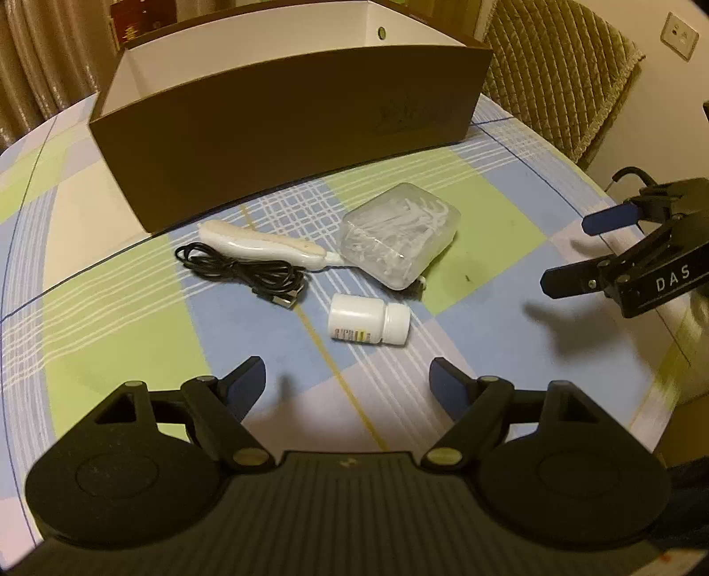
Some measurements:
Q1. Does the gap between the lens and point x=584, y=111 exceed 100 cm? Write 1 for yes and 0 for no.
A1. 0

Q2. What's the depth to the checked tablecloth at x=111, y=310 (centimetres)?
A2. 21.0 cm.

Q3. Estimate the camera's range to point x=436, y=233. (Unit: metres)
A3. 0.217 m.

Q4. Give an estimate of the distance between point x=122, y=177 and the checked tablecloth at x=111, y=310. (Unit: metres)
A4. 0.102 m.

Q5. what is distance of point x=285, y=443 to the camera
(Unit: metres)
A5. 0.173 m.

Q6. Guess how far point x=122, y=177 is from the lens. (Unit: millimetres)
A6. 190 mm.

